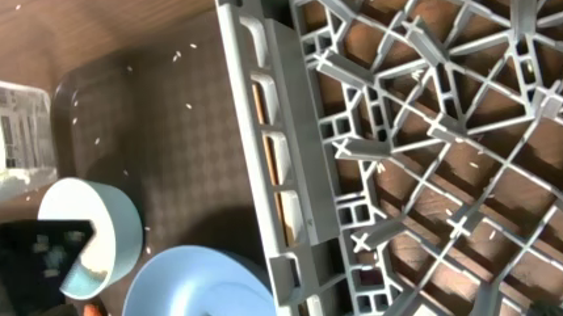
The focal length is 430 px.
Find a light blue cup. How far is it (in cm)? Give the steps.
Location: (78, 198)
Opposite edges: (77, 178), (110, 285)
Size in pixels = √((110 - 77)² + (285 - 178)²) = 112 px
Physical size ≈ 10.9 cm
Depth = focal length · physical size / size in pixels = 430 · 10.9 / 112 = 41.8 cm
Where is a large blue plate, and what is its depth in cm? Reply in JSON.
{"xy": [197, 294], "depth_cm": 39.4}
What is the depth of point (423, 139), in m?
0.299
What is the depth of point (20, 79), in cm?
52.7
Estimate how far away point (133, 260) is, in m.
0.430
